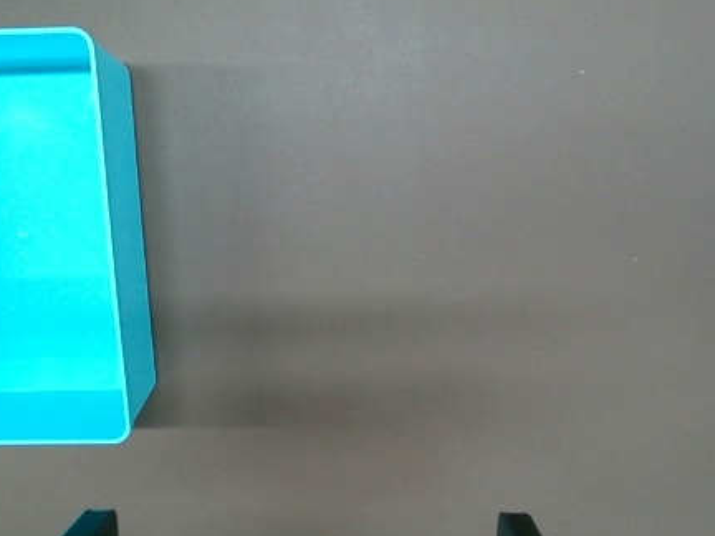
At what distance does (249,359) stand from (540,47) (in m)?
0.386

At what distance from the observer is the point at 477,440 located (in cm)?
62.4

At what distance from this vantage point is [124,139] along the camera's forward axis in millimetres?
545

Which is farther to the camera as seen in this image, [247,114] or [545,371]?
[545,371]

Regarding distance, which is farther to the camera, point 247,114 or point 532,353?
point 532,353

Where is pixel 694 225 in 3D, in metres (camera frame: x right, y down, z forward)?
(0.308, -0.038, 0.588)

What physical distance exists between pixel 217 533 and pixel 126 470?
11.2 centimetres

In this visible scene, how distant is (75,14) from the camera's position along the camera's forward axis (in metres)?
0.554

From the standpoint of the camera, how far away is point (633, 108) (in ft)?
1.870

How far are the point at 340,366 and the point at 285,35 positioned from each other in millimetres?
303

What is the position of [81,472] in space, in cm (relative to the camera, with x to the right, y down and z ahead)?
(-27.5, 20.4, 62.8)

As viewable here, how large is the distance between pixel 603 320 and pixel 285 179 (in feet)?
1.062

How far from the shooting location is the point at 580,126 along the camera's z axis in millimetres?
573

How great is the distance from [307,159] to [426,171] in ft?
0.351

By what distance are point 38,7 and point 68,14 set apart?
0.086ft

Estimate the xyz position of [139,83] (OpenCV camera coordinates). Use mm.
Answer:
(-191, -162, 564)

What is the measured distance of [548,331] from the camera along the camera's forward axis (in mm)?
605

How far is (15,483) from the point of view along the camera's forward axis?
630 mm

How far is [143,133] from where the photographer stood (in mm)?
572

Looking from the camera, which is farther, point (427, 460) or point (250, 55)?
point (427, 460)

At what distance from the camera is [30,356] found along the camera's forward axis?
0.608m
